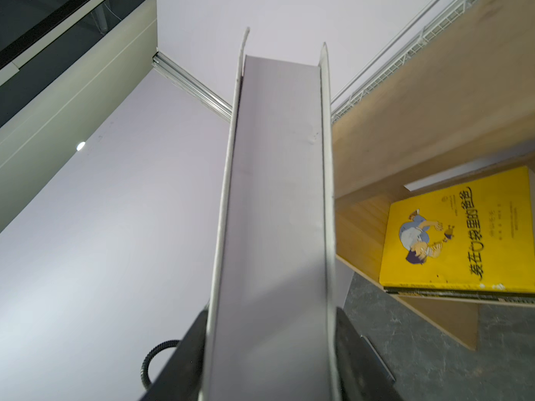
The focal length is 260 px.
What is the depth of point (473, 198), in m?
0.358
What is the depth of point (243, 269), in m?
0.085
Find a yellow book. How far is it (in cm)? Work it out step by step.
Position in the image: (467, 238)
Endpoints: (466, 297), (473, 180)
Size in the image = √((473 − 466)² + (297 − 180)²) = 117 px
Physical size ≈ 15.2 cm
Depth = focal length × physical size / size in the image = 260 × 15.2 / 117 = 33.8 cm
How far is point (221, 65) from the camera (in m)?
0.777
